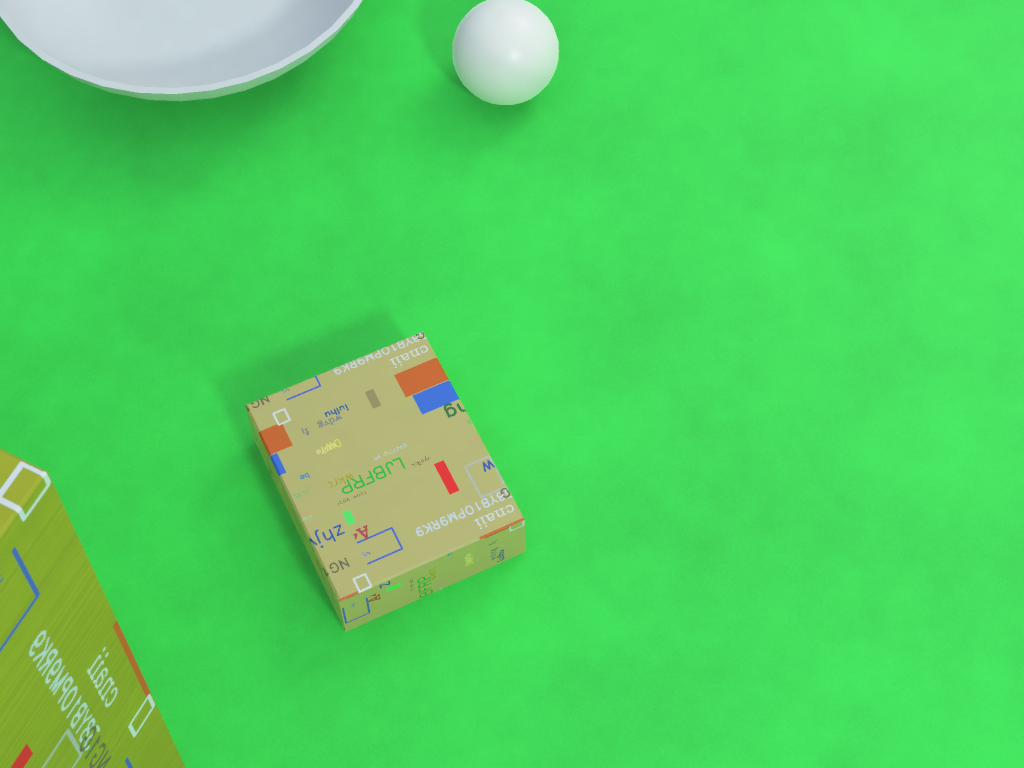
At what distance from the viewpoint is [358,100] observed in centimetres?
82.5

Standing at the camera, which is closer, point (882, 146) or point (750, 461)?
point (750, 461)

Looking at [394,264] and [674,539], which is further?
[394,264]

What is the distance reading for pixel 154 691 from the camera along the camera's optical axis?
699 millimetres

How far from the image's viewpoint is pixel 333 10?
2.714 feet

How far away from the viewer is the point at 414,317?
2.535ft

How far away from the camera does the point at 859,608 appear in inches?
27.97

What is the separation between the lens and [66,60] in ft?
2.651

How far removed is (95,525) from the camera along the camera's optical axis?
731 millimetres

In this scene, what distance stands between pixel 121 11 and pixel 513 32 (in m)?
0.174

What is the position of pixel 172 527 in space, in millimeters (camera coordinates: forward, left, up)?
(730, 123, -52)

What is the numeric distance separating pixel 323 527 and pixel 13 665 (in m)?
0.194

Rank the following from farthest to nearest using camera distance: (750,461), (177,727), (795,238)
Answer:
(795,238) > (750,461) > (177,727)

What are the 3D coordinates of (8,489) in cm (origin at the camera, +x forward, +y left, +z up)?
(48.5, 12.1, -2.5)

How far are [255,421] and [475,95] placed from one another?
17.6 cm

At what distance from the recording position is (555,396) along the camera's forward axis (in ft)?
2.475
